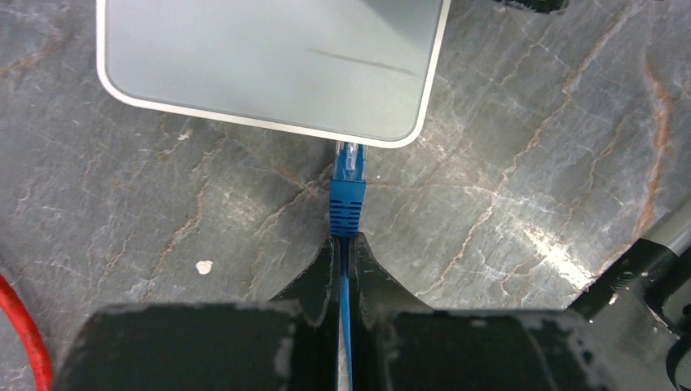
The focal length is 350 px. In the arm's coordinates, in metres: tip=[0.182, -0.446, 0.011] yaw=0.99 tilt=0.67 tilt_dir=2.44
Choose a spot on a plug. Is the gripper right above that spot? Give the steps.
Plug: at (346, 184)
Spot straight below the gripper: (345, 237)
Offset right in the picture ~ -0.001 m
Offset up in the picture ~ 0.028 m
Picture right, in the arm's axes = (cos(yaw), sin(yaw)) = (cos(0.99), sin(0.99)) = (0.549, 0.836)
Picture up, in the arm's axes = (-sin(yaw), cos(yaw)) = (-0.836, 0.549)
Move = offset right * picture right + offset up * picture up = -0.001 * (0.549, 0.836) + 0.028 * (-0.836, 0.549) = (-0.024, 0.015) m
Target = tip + move = (0.182, -0.446) + (-0.024, 0.015) = (0.158, -0.431) m
Distance to move = sqrt((-0.024)**2 + 0.015**2) = 0.028 m
Lined up (within 0.02 m)? 0.028 >= 0.02, so no
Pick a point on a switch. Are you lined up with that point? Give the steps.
Switch: at (269, 65)
Spot straight below the gripper: (345, 237)
Offset right in the picture ~ -0.027 m
Offset up in the picture ~ 0.067 m
Picture right, in the arm's axes = (cos(yaw), sin(yaw)) = (cos(0.99), sin(0.99)) = (0.549, 0.836)
Picture up, in the arm's axes = (-sin(yaw), cos(yaw)) = (-0.836, 0.549)
Move = offset right * picture right + offset up * picture up = -0.027 * (0.549, 0.836) + 0.067 * (-0.836, 0.549) = (-0.071, 0.014) m
Target = tip + move = (0.182, -0.446) + (-0.071, 0.014) = (0.111, -0.432) m
Distance to move = sqrt((-0.071)**2 + 0.014**2) = 0.072 m
Lined up (within 0.02 m)? 0.072 >= 0.02, so no
